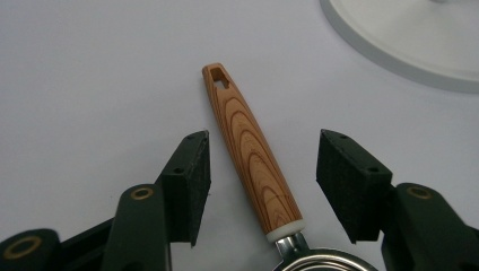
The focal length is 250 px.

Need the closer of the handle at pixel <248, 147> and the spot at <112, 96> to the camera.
The handle at pixel <248, 147>.
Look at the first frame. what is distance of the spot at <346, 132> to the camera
~0.160 meters.
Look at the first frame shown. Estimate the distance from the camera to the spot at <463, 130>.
~0.165 meters.
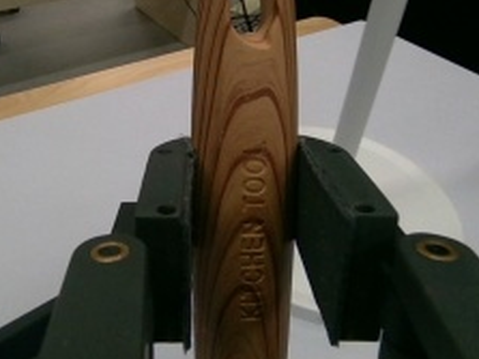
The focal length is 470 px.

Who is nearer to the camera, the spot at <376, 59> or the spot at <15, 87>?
The spot at <376, 59>.
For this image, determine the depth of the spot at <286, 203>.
~0.101 meters.
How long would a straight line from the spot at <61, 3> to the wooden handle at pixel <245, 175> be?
~2.394 meters.
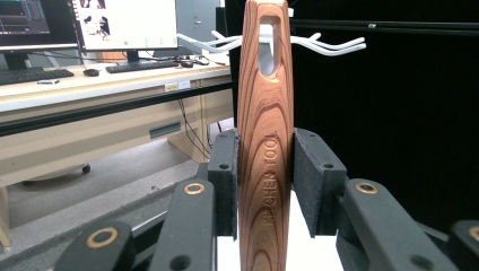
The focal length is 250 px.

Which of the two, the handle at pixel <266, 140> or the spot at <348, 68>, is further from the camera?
The spot at <348, 68>.
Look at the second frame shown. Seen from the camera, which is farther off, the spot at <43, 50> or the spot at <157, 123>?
The spot at <43, 50>.
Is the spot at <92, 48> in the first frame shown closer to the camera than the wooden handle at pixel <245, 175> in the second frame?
No.
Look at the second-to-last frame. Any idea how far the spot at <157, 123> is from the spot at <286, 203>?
~0.378 meters.
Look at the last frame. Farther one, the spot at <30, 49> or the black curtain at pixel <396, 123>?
The spot at <30, 49>.
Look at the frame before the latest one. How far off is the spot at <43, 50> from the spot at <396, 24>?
~1.828 meters.
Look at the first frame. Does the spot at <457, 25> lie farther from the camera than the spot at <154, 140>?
Yes.
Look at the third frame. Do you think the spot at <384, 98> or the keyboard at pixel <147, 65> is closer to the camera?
The spot at <384, 98>.
